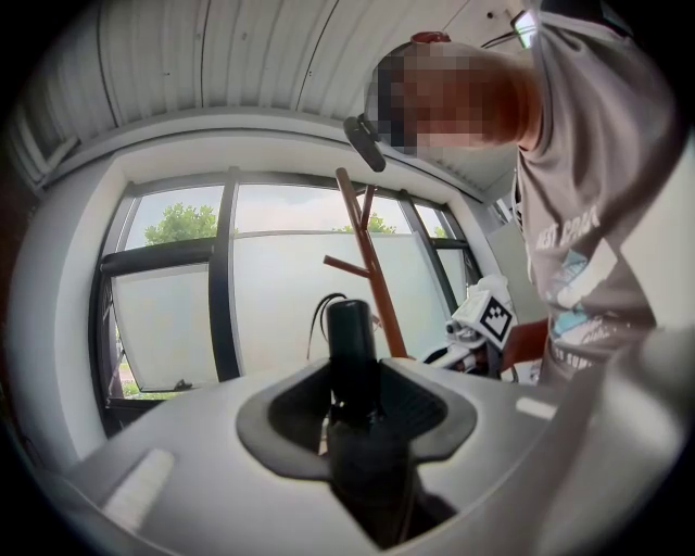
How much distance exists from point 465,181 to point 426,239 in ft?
5.10

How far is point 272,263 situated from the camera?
91.8cm

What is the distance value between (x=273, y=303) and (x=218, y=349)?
361 mm

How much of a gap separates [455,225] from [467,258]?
50.2 centimetres

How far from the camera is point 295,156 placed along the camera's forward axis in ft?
3.35

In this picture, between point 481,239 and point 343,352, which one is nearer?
point 343,352

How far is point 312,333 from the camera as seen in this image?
2.858ft

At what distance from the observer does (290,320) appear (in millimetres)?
864

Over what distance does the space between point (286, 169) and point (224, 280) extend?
96.9cm

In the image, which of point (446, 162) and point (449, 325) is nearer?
point (449, 325)

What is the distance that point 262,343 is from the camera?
0.77 meters

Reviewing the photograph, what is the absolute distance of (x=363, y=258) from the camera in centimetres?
32.7

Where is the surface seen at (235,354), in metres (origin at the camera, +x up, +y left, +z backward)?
(-0.343, 0.520, -0.610)

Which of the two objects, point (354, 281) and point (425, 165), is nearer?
point (354, 281)

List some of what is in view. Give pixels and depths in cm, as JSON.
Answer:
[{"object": "black folded umbrella", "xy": [353, 338], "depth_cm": 9.5}]

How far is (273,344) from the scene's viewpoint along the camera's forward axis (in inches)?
31.02

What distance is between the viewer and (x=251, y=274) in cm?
85.2

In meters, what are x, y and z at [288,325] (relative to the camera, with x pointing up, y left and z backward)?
(-0.257, 0.343, -0.852)
